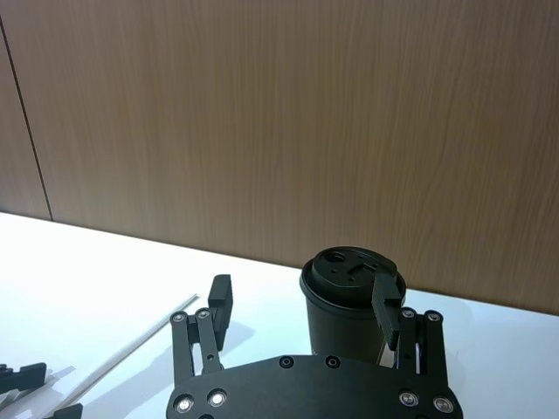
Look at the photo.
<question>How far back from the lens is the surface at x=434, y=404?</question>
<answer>4.0 in</answer>
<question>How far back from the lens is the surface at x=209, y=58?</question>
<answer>16.8 in</answer>
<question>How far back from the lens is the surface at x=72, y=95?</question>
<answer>20.2 in</answer>
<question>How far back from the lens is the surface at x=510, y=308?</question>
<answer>16.3 in</answer>
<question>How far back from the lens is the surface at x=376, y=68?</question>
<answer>14.6 in</answer>
